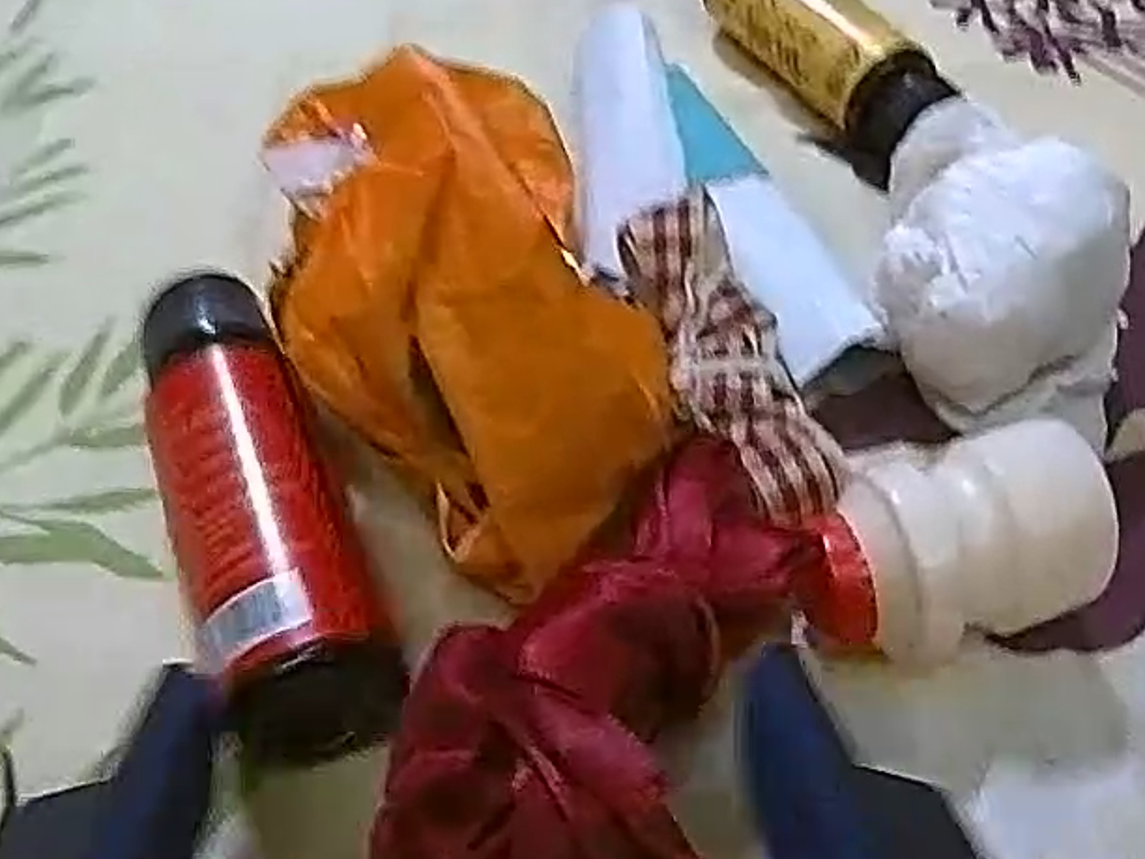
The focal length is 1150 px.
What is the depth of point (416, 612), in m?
0.147
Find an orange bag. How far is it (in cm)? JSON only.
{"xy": [436, 315], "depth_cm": 13.3}
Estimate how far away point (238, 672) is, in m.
0.120
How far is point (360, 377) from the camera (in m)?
0.140
